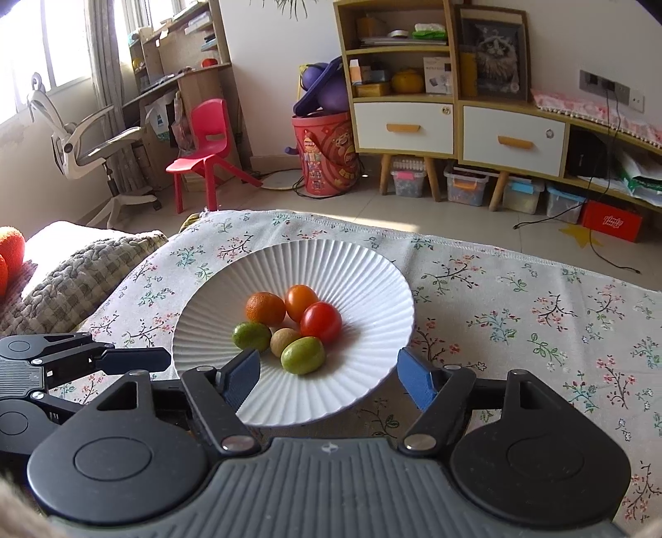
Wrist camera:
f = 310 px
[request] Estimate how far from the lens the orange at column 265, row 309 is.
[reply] 10.5 in
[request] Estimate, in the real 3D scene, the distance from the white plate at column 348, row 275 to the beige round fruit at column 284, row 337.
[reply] 3.6 in
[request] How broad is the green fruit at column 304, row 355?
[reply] 1.4 in
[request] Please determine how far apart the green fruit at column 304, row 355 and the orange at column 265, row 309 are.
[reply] 2.5 in
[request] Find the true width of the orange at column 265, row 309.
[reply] 1.4 in
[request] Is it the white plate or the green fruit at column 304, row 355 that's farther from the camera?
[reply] The white plate
